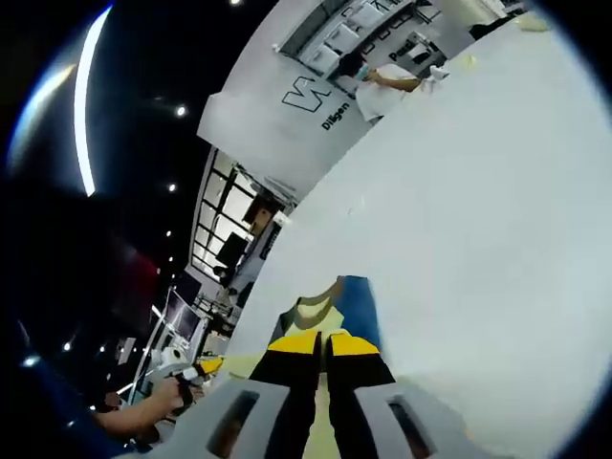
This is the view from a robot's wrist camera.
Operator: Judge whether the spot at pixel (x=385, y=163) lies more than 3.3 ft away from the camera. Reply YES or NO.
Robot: NO
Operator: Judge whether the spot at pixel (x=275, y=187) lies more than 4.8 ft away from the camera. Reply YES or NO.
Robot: YES
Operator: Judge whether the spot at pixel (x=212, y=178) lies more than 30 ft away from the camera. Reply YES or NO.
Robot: NO
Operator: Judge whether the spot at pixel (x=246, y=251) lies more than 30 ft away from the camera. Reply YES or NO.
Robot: NO
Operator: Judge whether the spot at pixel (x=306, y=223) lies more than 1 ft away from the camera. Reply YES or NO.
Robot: YES
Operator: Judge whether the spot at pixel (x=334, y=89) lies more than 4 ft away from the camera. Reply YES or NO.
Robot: YES
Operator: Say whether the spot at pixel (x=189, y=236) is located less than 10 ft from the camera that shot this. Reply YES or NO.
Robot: NO
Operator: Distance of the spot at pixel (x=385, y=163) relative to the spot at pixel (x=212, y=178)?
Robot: 14.1 ft
